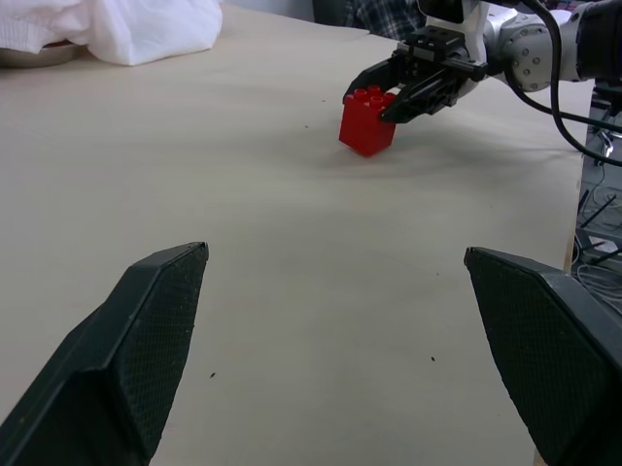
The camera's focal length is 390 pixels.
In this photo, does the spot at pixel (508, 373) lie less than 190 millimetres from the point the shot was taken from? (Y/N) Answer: Y.
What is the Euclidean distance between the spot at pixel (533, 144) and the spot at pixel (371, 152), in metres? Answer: 0.170 metres.
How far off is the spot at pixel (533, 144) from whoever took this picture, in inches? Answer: 14.1 inches.
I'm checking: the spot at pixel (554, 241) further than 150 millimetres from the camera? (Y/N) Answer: Y.
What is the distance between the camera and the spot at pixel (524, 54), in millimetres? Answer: 321 millimetres.
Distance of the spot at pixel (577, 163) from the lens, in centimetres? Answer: 33.2 centimetres.
